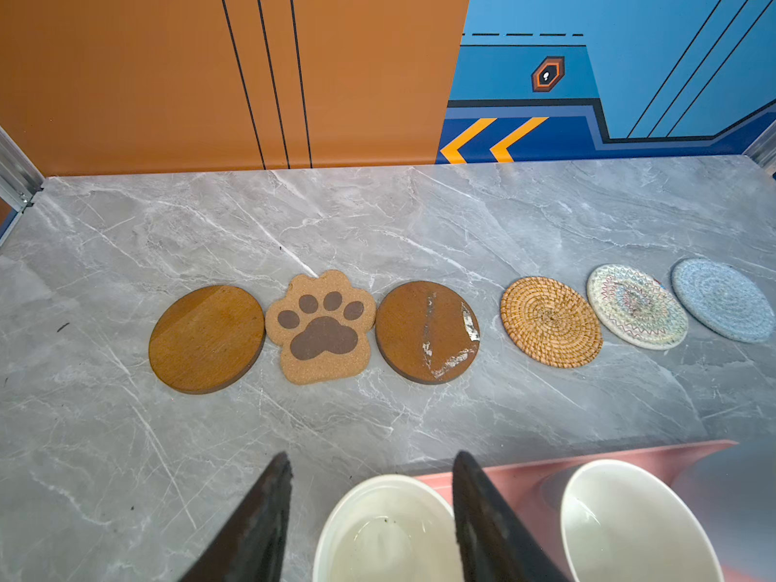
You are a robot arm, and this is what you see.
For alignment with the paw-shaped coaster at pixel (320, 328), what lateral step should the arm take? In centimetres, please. 5.1 centimetres left
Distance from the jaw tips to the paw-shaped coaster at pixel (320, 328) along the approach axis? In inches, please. about 8.9 inches
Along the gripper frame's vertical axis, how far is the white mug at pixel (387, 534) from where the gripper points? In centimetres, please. 18.3 centimetres down
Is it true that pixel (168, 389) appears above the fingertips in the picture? yes
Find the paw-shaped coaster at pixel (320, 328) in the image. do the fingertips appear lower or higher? lower
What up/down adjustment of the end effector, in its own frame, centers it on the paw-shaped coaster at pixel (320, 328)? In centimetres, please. 10.2 centimetres down
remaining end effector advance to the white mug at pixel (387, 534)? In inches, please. about 3.2 inches
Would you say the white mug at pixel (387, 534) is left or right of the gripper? right
